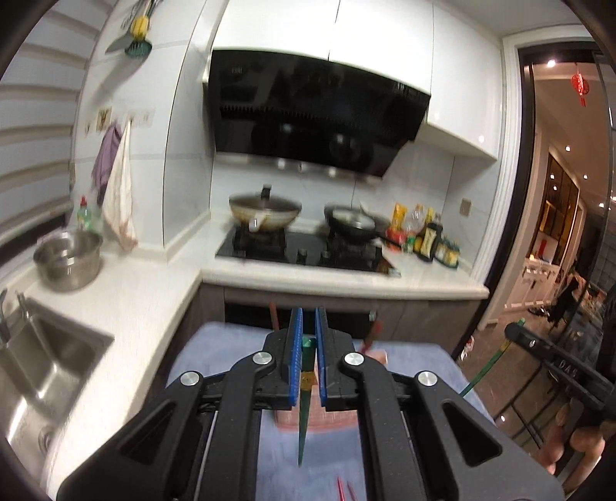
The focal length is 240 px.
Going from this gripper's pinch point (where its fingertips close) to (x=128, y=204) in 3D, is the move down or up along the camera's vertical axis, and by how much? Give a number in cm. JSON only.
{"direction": "up", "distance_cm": 17.9}

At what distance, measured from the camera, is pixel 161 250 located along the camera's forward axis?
683 millimetres

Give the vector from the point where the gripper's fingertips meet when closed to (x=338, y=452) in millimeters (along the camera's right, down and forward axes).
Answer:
(53, 317, 166)

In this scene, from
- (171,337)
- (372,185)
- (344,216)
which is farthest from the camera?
(372,185)

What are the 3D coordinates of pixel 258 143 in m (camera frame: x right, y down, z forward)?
(-0.238, -0.506, 1.031)

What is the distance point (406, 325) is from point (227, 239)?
2.855ft

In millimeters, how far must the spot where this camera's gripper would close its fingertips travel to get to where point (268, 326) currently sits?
784

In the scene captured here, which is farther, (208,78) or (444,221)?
(444,221)

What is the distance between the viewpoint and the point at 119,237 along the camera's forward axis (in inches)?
24.14

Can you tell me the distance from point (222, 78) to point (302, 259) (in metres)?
0.795

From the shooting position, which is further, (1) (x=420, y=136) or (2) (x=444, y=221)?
(2) (x=444, y=221)

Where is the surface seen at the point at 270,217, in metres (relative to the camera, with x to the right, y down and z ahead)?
(-0.145, -0.126, 0.898)

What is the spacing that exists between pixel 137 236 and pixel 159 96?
0.471 metres

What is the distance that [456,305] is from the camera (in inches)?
37.55

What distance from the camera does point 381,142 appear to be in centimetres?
99.7

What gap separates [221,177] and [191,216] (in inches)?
13.44

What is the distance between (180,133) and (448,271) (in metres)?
1.368

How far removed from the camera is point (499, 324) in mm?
2053

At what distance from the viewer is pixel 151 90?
19.41 inches

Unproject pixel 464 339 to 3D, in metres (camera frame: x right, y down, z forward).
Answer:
(0.902, 0.517, 1.085)

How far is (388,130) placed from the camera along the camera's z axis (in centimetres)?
87.3

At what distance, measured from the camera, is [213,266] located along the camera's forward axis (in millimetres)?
758

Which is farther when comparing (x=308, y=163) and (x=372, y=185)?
(x=372, y=185)

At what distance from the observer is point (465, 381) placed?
0.457 metres

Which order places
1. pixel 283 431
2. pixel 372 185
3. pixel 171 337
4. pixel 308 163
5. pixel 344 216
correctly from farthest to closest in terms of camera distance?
pixel 372 185
pixel 308 163
pixel 344 216
pixel 171 337
pixel 283 431

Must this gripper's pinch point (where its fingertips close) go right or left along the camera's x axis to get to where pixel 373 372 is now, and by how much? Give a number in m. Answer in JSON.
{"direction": "right", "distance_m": 0.022}

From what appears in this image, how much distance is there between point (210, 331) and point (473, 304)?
1.179m
